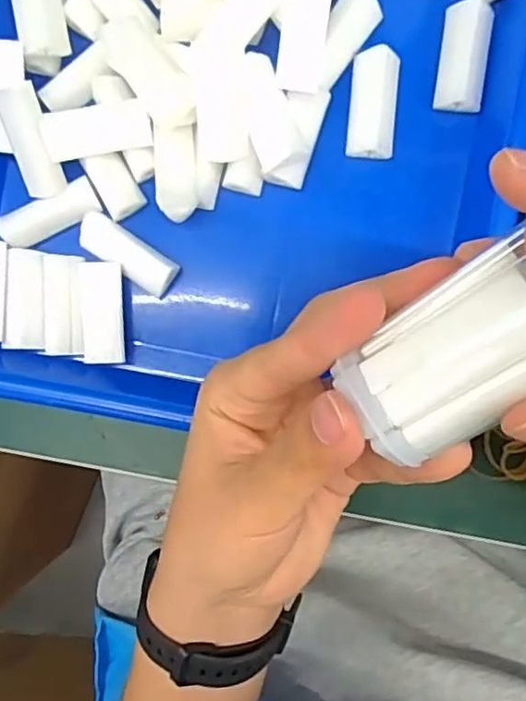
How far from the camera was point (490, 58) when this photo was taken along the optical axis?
30.0cm

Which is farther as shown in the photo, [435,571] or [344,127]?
[435,571]

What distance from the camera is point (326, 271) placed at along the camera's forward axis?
1.006 ft

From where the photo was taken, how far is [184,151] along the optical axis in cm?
28.0

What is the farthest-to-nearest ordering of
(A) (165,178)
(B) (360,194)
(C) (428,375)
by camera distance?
(B) (360,194), (A) (165,178), (C) (428,375)

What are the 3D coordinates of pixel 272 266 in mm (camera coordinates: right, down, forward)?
(4, -40, 305)

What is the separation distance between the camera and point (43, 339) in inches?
11.30

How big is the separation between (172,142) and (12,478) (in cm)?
44.9

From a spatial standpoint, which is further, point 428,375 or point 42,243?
point 42,243

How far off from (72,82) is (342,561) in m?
0.315

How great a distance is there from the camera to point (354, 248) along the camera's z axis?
12.04 inches

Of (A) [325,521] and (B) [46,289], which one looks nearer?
(A) [325,521]

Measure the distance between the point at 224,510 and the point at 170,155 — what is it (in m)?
0.156

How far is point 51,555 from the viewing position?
0.717 m

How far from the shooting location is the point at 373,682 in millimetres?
328

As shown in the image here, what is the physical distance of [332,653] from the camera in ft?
1.164

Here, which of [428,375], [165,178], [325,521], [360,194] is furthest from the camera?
[360,194]

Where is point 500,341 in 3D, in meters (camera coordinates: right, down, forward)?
(0.058, -0.002, 0.157)

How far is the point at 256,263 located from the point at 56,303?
0.308 ft

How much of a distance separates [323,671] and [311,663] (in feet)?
0.039

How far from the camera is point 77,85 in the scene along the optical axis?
0.291 m

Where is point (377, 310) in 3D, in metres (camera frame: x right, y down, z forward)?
(0.032, -0.011, 0.179)

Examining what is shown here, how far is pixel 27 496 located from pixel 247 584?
496mm
